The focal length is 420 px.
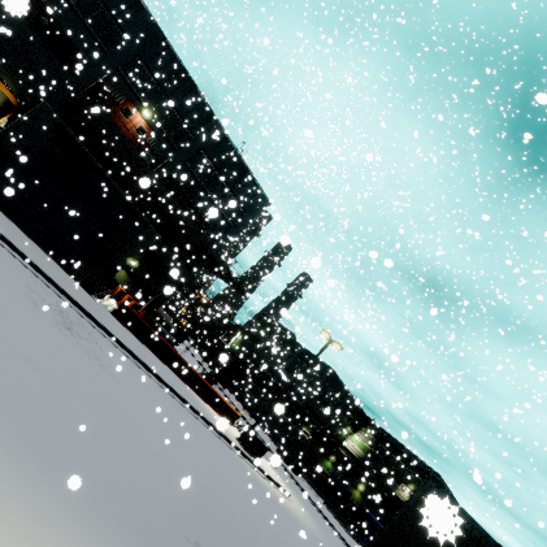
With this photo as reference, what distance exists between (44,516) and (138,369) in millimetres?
14105

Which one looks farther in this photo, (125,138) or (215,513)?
(125,138)

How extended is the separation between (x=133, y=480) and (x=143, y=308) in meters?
24.8

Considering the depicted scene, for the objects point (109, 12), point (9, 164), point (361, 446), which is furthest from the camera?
point (361, 446)

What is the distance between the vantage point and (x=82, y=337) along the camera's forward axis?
1532cm

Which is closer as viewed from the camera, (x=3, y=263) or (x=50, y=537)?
(x=50, y=537)

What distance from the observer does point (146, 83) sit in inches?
1066

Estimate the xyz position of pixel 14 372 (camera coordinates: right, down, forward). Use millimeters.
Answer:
(-5226, 1929, 8437)

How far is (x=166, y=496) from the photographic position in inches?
416

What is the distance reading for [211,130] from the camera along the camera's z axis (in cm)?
3138

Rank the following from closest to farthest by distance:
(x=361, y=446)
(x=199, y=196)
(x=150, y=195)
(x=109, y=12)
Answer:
(x=109, y=12), (x=150, y=195), (x=199, y=196), (x=361, y=446)

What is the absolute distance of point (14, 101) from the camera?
22507 mm

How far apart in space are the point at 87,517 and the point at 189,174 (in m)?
27.8

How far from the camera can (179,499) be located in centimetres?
1123

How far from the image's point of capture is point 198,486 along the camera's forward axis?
13549mm

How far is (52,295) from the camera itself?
1628 centimetres

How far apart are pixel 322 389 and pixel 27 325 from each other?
68.3m

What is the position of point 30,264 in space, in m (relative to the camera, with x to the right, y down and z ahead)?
(-9.83, -0.44, 16.40)

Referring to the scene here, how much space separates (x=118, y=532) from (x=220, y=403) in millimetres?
23132

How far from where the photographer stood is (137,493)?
9.21 metres

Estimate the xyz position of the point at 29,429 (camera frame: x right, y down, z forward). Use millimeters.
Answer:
(-4203, 2609, 7304)

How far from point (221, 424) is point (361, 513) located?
2408 inches

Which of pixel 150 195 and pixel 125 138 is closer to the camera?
pixel 125 138
